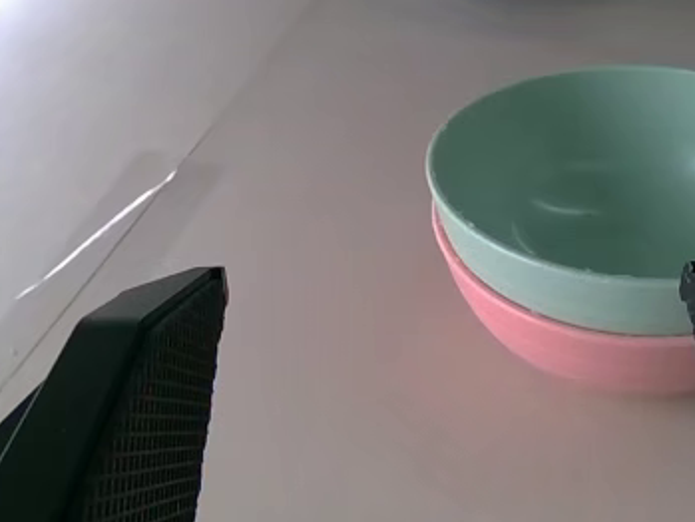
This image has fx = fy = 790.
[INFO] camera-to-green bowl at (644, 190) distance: 29.4 centimeters
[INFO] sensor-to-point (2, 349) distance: 32.0 centimeters
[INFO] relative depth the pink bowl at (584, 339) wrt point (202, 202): -15.9 centimeters
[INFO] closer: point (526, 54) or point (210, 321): point (210, 321)
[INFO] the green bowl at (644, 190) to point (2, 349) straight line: 25.9 centimeters
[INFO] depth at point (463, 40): 44.3 centimeters
